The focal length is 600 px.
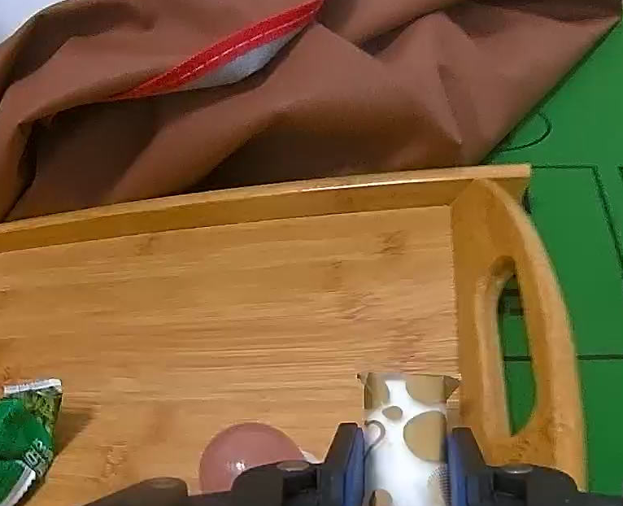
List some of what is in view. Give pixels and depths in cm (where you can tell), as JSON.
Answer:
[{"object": "green packet", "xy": [3, 458], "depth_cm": 20.2}, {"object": "cup", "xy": [243, 458]}]

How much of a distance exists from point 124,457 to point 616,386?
7.60 inches

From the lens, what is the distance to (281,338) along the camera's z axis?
25.5cm

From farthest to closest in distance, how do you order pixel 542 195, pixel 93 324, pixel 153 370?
pixel 542 195
pixel 93 324
pixel 153 370

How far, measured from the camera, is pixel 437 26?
14.48 inches

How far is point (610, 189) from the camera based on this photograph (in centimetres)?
31.5

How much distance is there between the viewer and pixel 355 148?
0.312 m

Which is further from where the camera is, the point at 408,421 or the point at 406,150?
the point at 406,150

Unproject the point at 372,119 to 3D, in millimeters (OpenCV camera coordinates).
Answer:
(29, -67, 299)

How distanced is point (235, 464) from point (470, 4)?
16.37 inches

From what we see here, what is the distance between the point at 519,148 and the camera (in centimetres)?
36.9

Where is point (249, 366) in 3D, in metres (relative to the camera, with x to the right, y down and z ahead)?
(-0.026, 0.046, 0.245)

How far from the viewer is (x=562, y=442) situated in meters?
0.150

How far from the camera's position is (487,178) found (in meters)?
0.290

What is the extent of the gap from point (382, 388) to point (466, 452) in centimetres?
4.0

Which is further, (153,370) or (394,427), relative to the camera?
(153,370)

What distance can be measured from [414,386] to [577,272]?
6.07 inches

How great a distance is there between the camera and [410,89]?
29.3 centimetres
